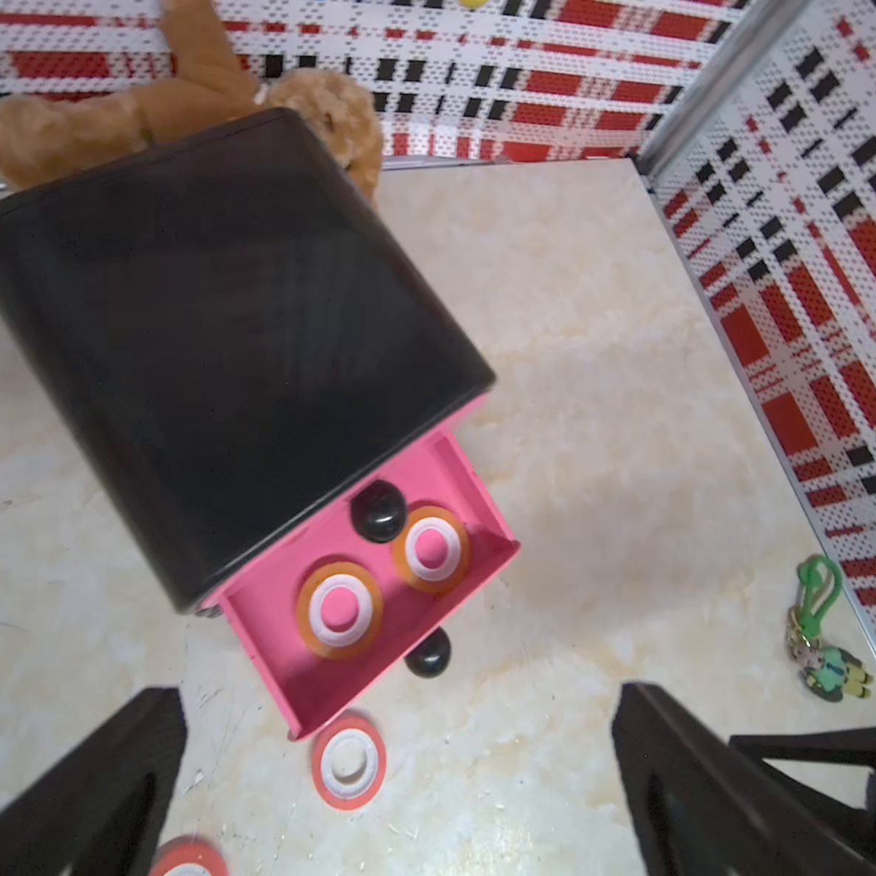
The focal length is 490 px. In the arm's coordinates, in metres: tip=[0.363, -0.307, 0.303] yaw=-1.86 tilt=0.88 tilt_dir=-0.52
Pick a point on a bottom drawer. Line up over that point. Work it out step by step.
Bottom drawer: at (312, 682)
Where the gripper would land: (293, 665)
Error right in the picture ≈ 0.011 m
Error up in the picture ≈ -0.008 m
Picture right, in the arm's axes = (cos(yaw), sin(yaw)) = (cos(-1.86), sin(-1.86)) = (-0.285, -0.958)
Picture up, in the arm's axes = (-sin(yaw), cos(yaw)) = (0.958, -0.285)
Move = error right × picture right + error up × picture up = 0.011 × (-0.285, -0.958) + (-0.008) × (0.958, -0.285) = (-0.011, -0.008) m
Goal = tip + move = (0.363, -0.307) + (-0.011, -0.008) = (0.352, -0.315) m
Distance to move = √((-0.011)² + (-0.008)²) = 0.014 m
Lined up already (within 0.02 m)? 0.014 < 0.02, so yes
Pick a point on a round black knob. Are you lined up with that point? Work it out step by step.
Round black knob: at (381, 506)
Where the gripper would land: (293, 665)
Error right in the picture ≈ 0.030 m
Error up in the picture ≈ 0.071 m
Picture right, in the arm's axes = (cos(yaw), sin(yaw)) = (cos(-1.86), sin(-1.86)) = (-0.285, -0.958)
Picture up, in the arm's axes = (-sin(yaw), cos(yaw)) = (0.958, -0.285)
Move = error right × picture right + error up × picture up = 0.030 × (-0.285, -0.958) + 0.071 × (0.958, -0.285) = (0.059, -0.049) m
Goal = tip + move = (0.363, -0.307) + (0.059, -0.049) = (0.422, -0.356) m
Distance to move = √(0.059² + (-0.049)²) = 0.077 m
Lined up (within 0.02 m)? 0.077 ≥ 0.02, so no
